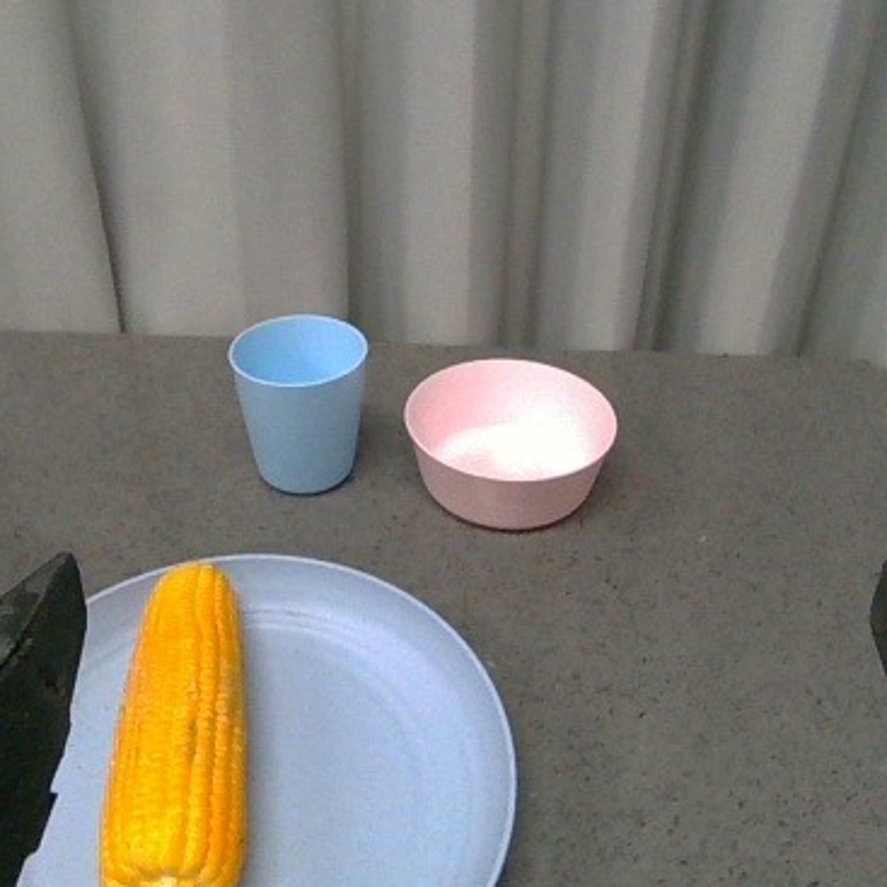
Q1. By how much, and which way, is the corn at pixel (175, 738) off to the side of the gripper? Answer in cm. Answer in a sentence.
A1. My estimate is 8.6 centimetres left.

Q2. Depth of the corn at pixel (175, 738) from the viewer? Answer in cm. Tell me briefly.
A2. Close to 36.1 centimetres.

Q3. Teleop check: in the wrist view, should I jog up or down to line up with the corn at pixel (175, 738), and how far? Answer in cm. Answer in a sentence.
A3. Move 23.4 centimetres down.

